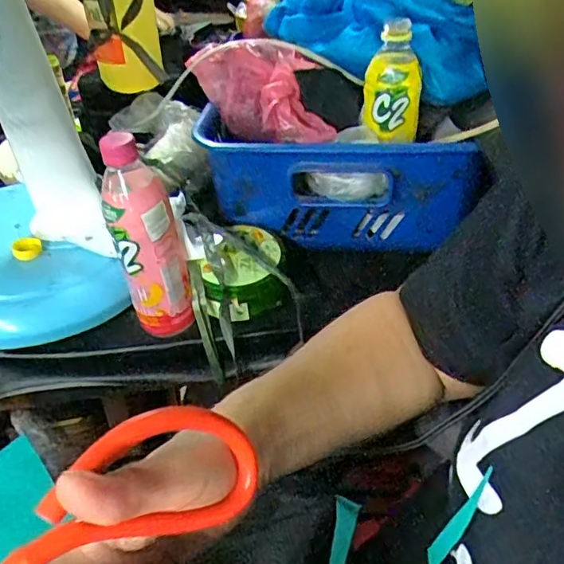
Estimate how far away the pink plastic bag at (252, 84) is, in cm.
61.2
